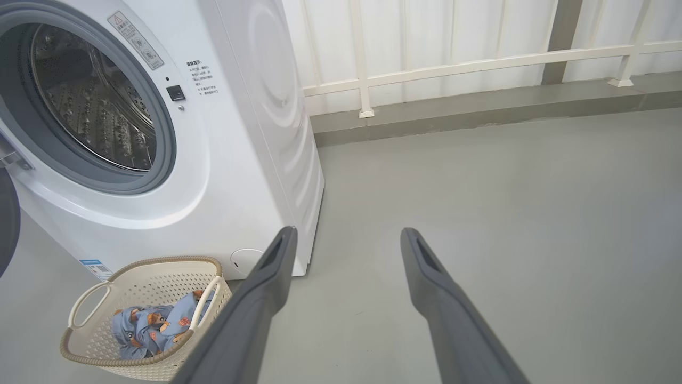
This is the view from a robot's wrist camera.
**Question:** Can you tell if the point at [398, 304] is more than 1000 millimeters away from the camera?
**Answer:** No.

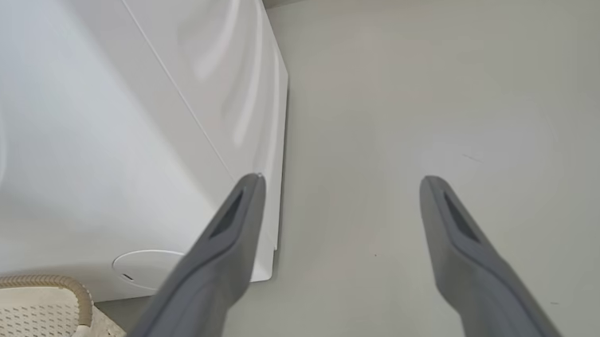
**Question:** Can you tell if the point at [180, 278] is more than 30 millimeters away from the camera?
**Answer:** Yes.

